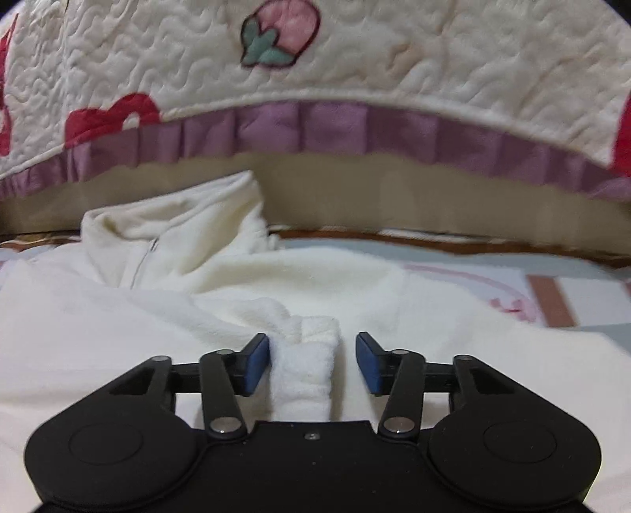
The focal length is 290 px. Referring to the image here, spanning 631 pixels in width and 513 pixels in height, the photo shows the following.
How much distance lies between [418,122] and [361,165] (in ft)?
0.210

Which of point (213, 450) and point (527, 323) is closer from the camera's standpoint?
point (213, 450)

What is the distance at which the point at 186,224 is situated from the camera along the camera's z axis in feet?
0.771

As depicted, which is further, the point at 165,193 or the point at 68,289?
the point at 165,193

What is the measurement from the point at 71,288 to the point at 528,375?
409 mm

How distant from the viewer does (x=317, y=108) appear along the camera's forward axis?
0.209m

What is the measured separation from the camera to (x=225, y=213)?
0.232m

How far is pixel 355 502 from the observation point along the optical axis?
37 mm

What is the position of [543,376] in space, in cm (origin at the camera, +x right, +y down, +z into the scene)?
(17.0, 7.6, 15.9)

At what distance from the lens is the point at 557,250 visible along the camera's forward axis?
25.3 cm

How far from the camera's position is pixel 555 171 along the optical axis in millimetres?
196

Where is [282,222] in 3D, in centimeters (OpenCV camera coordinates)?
(-3.4, -5.2, 30.0)

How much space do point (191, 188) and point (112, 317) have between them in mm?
150

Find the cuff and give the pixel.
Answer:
(306, 369)

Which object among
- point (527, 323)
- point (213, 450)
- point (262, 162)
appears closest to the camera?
point (213, 450)

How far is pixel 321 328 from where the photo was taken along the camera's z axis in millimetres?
143

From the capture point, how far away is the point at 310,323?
14.4cm

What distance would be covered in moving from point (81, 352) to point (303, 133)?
9.71 inches
